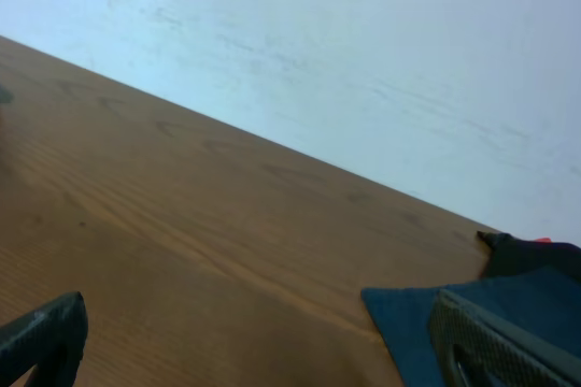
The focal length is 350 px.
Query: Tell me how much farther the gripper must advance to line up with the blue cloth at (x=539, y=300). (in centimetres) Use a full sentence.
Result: The approach depth from the fingertips to the blue cloth at (x=539, y=300) is about 23 cm.
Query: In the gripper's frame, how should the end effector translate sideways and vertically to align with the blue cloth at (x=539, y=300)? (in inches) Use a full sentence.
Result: The alignment correction needed for the blue cloth at (x=539, y=300) in the end effector's frame is 12 in right and 8 in down.
